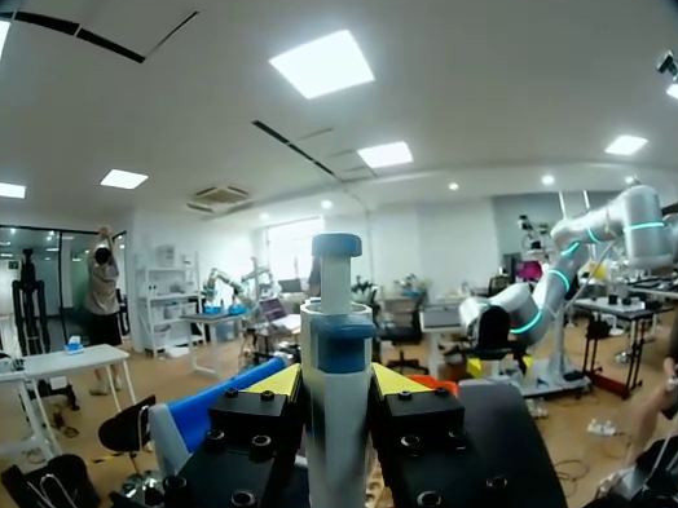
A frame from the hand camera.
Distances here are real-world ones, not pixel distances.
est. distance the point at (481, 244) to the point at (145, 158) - 5.67 m
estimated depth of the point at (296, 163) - 3.42 m
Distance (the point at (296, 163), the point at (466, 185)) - 2.89 m
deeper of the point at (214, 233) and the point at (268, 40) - the point at (214, 233)
